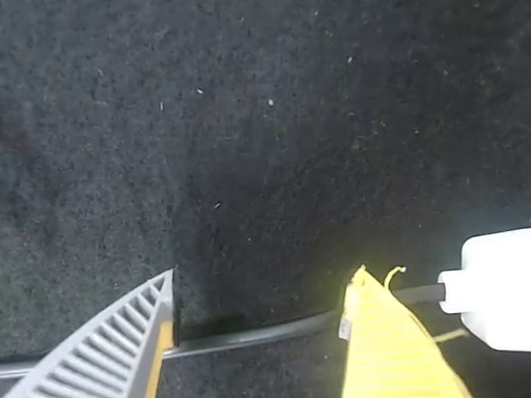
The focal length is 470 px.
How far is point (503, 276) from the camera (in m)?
0.124
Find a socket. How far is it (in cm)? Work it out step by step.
Position in the image: (520, 286)
Edges: (504, 232), (504, 350)
Size in the image = 350 - 232 = 118 px
Real size ≈ 3.1 cm
Distance from the camera = focal length × real size / size in the image = 470 × 3.1 / 118 = 12.3 cm
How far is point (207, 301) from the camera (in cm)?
13.9
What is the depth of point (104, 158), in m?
0.133
